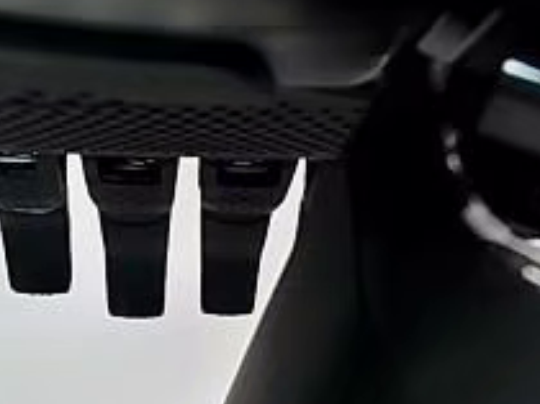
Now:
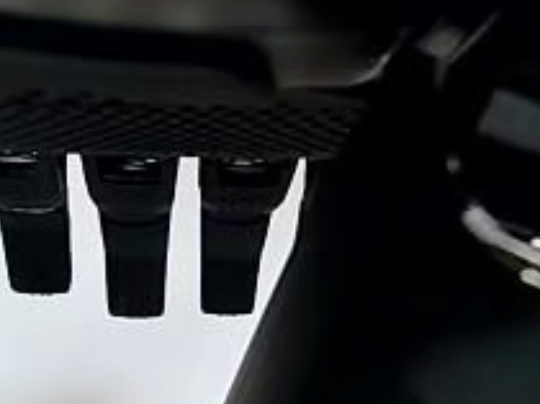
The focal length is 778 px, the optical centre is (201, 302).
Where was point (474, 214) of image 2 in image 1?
on the gripper
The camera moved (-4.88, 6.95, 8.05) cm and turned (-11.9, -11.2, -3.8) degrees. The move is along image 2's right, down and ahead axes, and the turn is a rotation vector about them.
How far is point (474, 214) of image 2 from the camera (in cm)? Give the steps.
In image 1: it moves with the camera, so can't triangulate
Depth ≈ 6.0 cm
